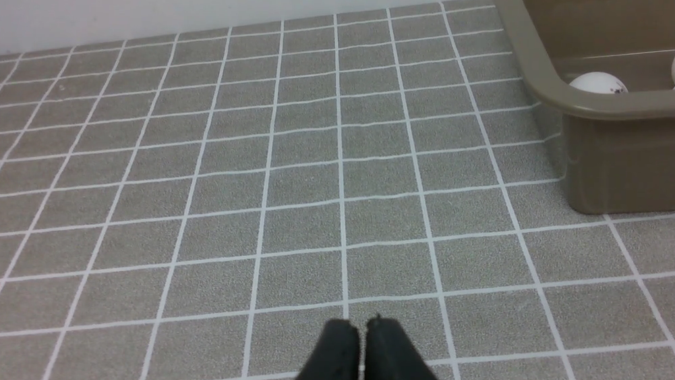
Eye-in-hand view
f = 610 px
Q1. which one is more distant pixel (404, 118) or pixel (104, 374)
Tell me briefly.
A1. The more distant is pixel (404, 118).

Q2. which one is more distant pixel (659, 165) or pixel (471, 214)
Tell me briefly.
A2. The more distant is pixel (471, 214).

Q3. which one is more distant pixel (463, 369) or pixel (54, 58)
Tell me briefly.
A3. The more distant is pixel (54, 58).

